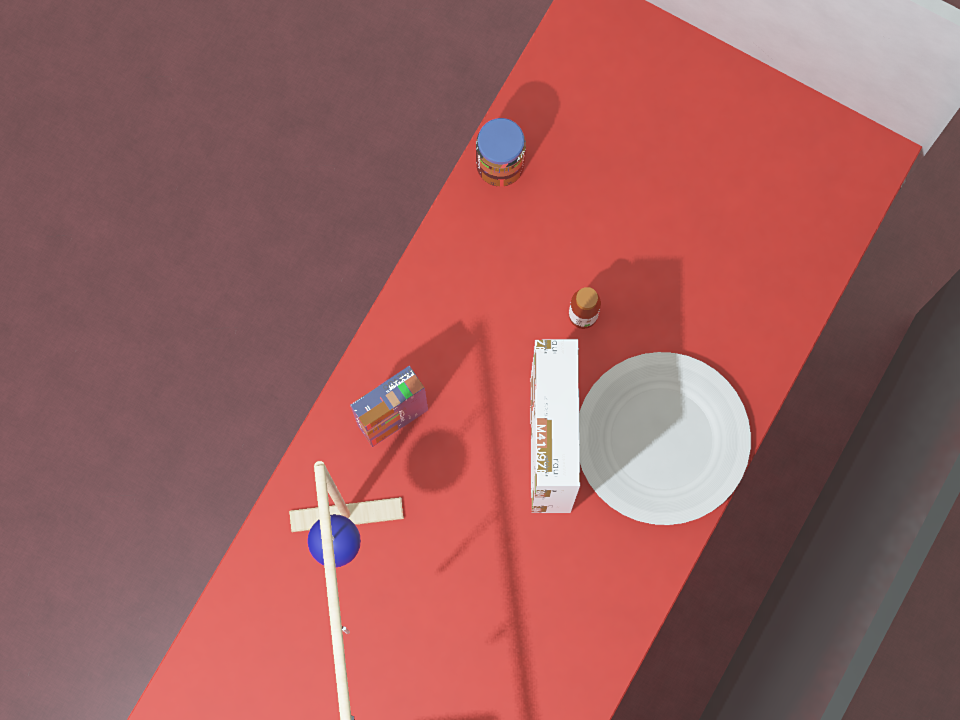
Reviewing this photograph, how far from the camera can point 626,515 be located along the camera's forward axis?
276.8 cm

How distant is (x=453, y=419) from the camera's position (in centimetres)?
281.3

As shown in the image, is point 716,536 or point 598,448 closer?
point 598,448

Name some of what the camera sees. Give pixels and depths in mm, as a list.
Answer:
- plate [663,438]: 2803 mm
- ball [341,540]: 2415 mm

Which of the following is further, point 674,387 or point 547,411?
point 674,387

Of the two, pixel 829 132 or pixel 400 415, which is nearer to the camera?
pixel 400 415

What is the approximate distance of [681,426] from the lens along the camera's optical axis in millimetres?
2807

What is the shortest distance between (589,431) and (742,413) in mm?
221

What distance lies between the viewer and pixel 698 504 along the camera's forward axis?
277.4 centimetres

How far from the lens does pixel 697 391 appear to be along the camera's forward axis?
2.812 metres

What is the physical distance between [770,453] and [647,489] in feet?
2.875

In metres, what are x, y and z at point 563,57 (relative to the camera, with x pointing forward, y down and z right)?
(2.924, -0.454, 0.125)

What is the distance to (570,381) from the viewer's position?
253.8cm

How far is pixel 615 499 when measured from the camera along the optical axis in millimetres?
2775

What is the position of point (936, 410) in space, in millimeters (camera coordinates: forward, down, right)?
(2618, 68, 613)

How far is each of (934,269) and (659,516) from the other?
116.1 cm

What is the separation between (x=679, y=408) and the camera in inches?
110.71

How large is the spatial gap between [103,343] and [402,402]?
118.2cm
